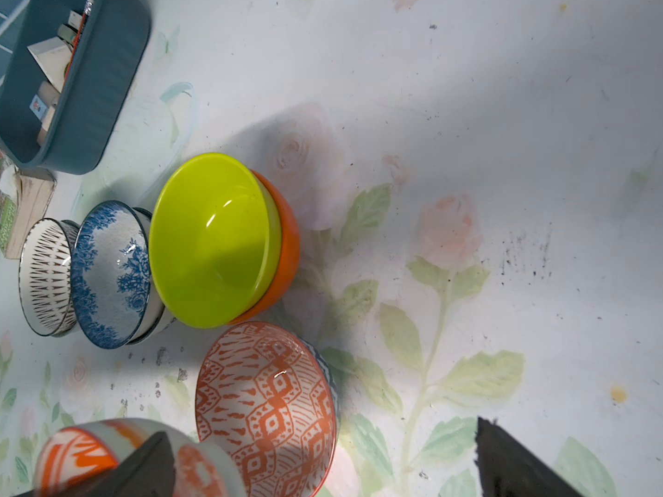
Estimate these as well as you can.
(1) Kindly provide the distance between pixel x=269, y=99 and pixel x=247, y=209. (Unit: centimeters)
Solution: 12.0
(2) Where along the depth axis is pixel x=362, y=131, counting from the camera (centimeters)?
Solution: 26.5
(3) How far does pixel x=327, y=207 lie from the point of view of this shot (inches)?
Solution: 10.6
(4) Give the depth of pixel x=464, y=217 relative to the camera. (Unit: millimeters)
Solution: 226
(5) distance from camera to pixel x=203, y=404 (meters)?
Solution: 0.227
